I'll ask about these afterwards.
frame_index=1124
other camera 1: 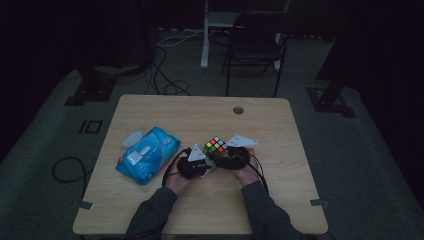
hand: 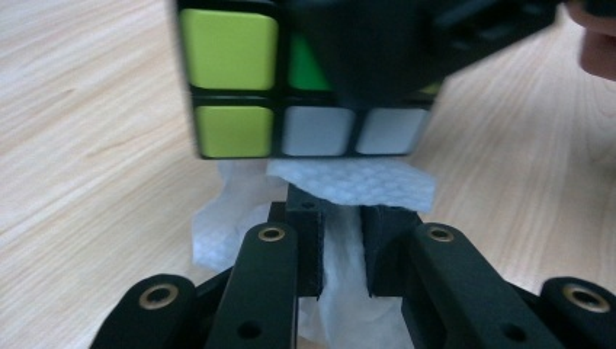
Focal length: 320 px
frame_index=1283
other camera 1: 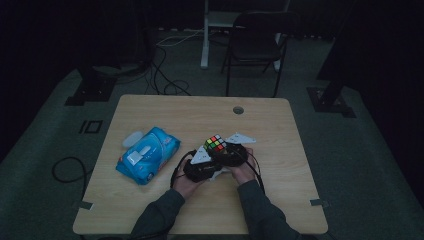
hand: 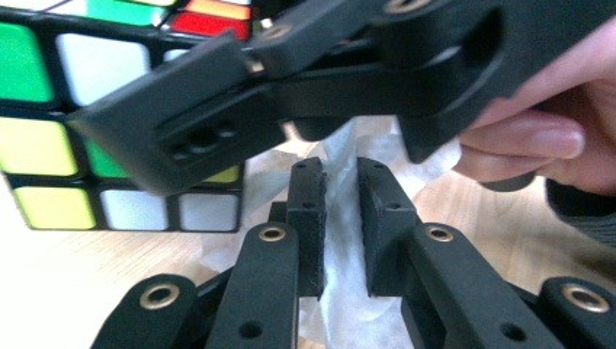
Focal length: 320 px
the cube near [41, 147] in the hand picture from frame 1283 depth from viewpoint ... 59 mm
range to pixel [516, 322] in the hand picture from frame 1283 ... 54 mm
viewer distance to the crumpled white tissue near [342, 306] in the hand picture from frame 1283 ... 97 mm
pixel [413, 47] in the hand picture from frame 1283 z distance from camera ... 37 mm
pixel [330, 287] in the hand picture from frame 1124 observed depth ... 86 mm
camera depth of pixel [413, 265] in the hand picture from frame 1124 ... 70 mm
